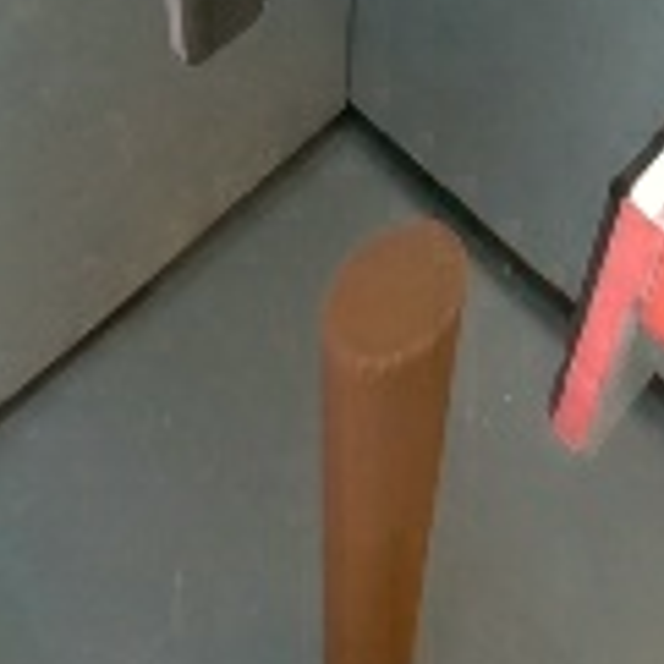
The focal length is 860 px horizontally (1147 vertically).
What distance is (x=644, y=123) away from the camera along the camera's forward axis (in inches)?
13.46

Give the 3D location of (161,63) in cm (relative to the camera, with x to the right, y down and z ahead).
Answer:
(-7.2, -8.5, 36.5)

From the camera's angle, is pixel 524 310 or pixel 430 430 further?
pixel 524 310

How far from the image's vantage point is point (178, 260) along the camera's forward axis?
1.240ft

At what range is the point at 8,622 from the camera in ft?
0.975

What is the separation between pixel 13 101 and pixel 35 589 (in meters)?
0.140

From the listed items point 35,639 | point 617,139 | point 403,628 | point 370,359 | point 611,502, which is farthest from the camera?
point 617,139

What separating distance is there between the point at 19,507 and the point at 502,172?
0.222m

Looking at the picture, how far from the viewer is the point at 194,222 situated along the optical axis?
0.376m

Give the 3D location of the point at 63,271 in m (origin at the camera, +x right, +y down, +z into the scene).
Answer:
(-0.108, -0.018, 0.344)

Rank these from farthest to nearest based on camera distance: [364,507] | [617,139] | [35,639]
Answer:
1. [617,139]
2. [35,639]
3. [364,507]

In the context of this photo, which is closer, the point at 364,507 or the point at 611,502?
the point at 364,507

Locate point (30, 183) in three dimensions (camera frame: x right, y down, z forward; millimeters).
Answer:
(-118, -44, 337)

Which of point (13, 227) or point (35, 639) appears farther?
point (13, 227)

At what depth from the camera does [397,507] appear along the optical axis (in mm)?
195

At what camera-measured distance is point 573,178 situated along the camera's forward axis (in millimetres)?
357

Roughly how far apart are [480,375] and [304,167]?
0.117 metres

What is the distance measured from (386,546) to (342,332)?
0.053 meters

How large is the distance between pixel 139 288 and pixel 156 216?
0.078 feet

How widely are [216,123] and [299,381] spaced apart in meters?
0.097

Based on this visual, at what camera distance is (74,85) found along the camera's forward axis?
345mm

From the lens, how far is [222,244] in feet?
1.253

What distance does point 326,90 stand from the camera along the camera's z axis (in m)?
0.412
